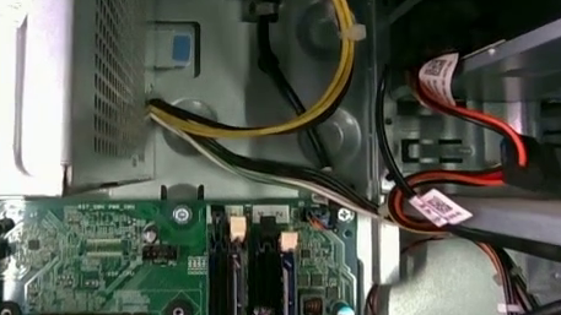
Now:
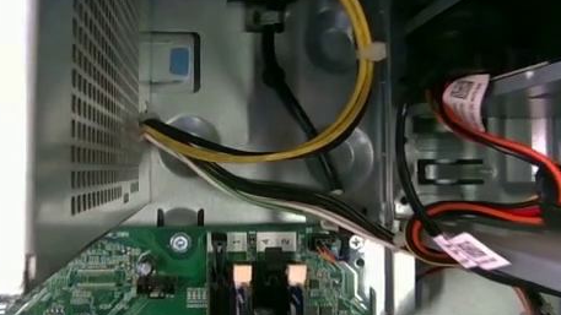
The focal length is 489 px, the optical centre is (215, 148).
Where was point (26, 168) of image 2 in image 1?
[65, 97]
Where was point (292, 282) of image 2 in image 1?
[285, 248]
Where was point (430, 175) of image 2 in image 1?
[413, 154]
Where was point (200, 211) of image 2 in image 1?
[200, 186]
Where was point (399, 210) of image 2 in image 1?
[385, 186]
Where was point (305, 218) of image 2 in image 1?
[297, 193]
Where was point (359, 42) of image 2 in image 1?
[341, 24]
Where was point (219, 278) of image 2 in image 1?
[217, 245]
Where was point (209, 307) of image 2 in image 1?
[208, 273]
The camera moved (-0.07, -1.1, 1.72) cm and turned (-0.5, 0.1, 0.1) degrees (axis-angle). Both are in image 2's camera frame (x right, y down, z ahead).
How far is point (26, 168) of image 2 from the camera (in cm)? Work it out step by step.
Match in image 1: (65, 97)
Lens distortion: small
Without the rotation = (65, 97) rotated by (0.5, -0.1, -0.1) degrees = (64, 93)
Disparity in y = 93 - 168 = -75 px
Pixels from centre = 93 - 148 = -55 px
Depth = (focal length * move down - pixels from centre * move ahead) / disparity = (489 * (-1.1) - (-55) * 1.72) / (-75) = (-537.9 - (-94.6)) / (-75) = -443.3 / (-75) = 5.9 cm
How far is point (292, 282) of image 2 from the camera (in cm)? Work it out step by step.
Match in image 1: (285, 248)
Lens distortion: small
Without the rotation = (285, 248) rotated by (0.5, -0.1, -0.1) degrees = (284, 243)
Disparity in y = 243 - 282 = -39 px
Pixels from centre = 243 - 148 = 95 px
Depth = (focal length * move down - pixels from centre * move ahead) / disparity = (489 * (-1.1) - 95 * 1.72) / (-39) = (-537.9 - 163.4) / (-39) = -701.3 / (-39) = 18.0 cm
